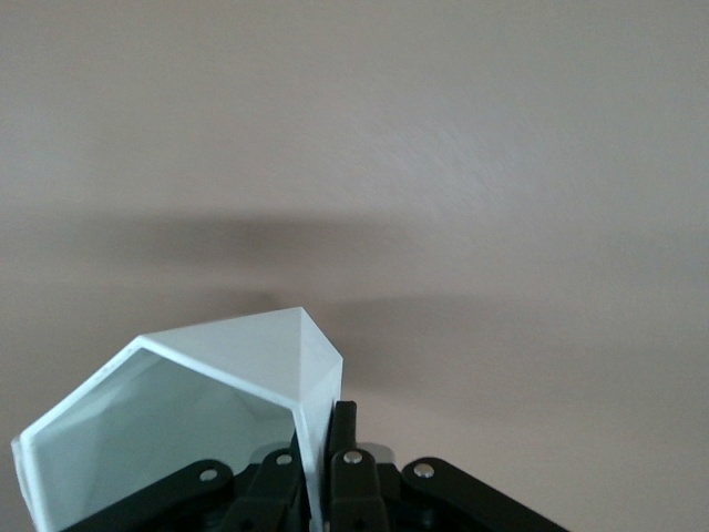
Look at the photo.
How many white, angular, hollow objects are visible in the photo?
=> One
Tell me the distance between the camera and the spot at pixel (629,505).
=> 11.0 in
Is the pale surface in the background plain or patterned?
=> Plain
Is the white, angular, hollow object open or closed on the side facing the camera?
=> Open
